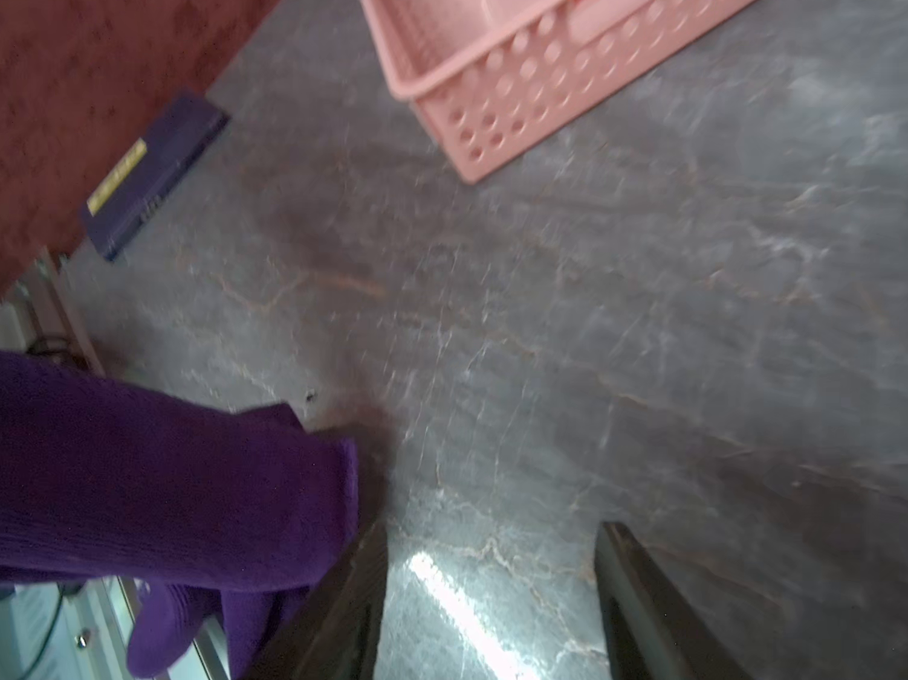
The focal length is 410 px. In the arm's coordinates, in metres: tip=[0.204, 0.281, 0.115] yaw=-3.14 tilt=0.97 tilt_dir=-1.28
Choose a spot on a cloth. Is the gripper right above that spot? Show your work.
Cloth: pixel (75, 474)
Where the gripper would land: (575, 542)
Gap right in the image ≈ -0.133 m
Gap up in the image ≈ 0.017 m
Image right, in the arm's axes = (cos(yaw), sin(yaw)) = (cos(-3.14), sin(-3.14)) = (-1.000, -0.002)
Image up, in the arm's axes = (-sin(yaw), cos(yaw)) = (0.002, -1.000)
Move = gap right × image right + gap up × image up = -0.133 × (-1.000, -0.002) + 0.017 × (0.002, -1.000) = (0.133, -0.017) m
Target = tip + move = (0.204, 0.281) + (0.133, -0.017) = (0.337, 0.264) m
Length of the move = √(0.133² + (-0.017)²) = 0.134 m
Lined up (within 0.02 m)? 0.134 ≥ 0.02, so no
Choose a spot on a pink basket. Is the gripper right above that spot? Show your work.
Pink basket: pixel (506, 44)
Where the gripper would land: (575, 542)
Gap right in the image ≈ -0.002 m
Gap up in the image ≈ 0.215 m
Image right, in the arm's axes = (cos(yaw), sin(yaw)) = (cos(-3.14), sin(-3.14)) = (-1.000, -0.002)
Image up, in the arm's axes = (-sin(yaw), cos(yaw)) = (0.002, -1.000)
Move = gap right × image right + gap up × image up = -0.002 × (-1.000, -0.002) + 0.215 × (0.002, -1.000) = (0.002, -0.215) m
Target = tip + move = (0.204, 0.281) + (0.002, -0.215) = (0.206, 0.066) m
Length of the move = √(0.002² + (-0.215)²) = 0.215 m
Lined up (within 0.02 m)? 0.215 ≥ 0.02, so no
